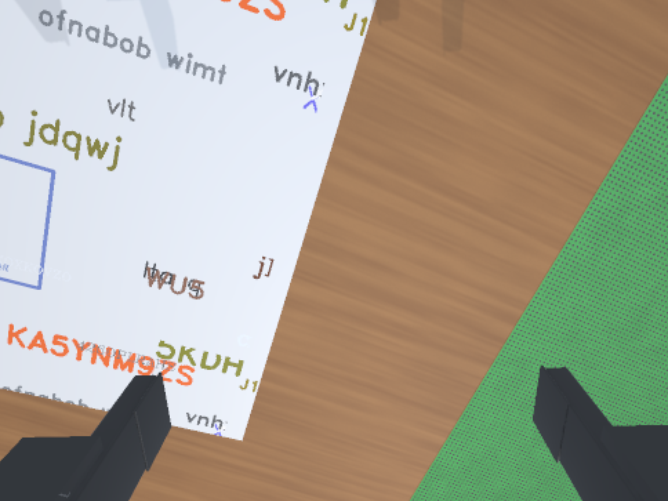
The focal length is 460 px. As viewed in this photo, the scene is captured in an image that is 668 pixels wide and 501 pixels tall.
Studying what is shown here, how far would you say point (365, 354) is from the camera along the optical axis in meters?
0.245

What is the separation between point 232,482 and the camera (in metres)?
0.271

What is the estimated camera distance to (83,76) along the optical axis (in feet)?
0.655

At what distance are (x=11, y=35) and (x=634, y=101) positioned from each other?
10.57 inches

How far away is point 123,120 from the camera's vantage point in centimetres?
20.5

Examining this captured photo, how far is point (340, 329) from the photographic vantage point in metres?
0.240

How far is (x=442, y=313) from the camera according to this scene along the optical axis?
23.8 centimetres

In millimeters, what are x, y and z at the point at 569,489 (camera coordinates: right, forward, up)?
(617, 1171, -624)

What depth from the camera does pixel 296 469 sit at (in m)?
0.269

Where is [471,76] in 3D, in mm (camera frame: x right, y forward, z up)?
(61, 201, 76)

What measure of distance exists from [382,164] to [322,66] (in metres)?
0.050

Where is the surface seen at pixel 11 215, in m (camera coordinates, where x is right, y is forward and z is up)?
(-0.147, 0.218, 0.016)

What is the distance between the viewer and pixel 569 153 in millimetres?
213

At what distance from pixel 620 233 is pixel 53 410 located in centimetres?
103.6

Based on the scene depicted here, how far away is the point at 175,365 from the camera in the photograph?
0.245 meters

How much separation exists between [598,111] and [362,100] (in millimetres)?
108

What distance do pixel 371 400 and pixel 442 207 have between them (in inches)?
4.49
